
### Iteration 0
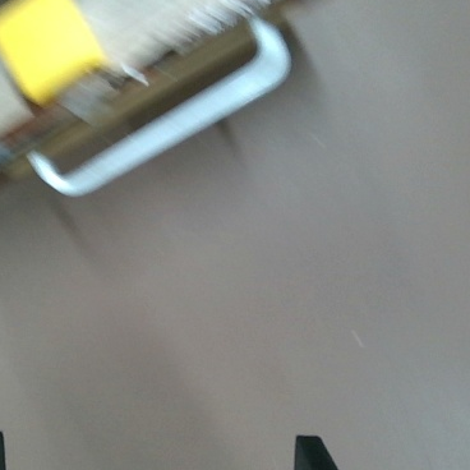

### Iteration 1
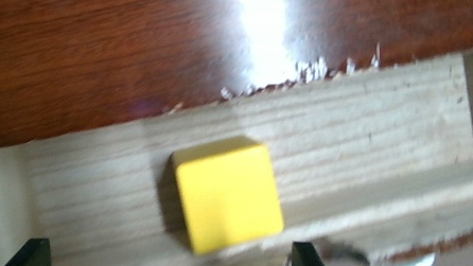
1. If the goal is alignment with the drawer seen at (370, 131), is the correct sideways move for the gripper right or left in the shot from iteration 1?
right
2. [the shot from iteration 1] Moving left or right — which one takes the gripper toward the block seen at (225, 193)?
right
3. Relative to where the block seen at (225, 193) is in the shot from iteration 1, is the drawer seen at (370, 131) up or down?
up
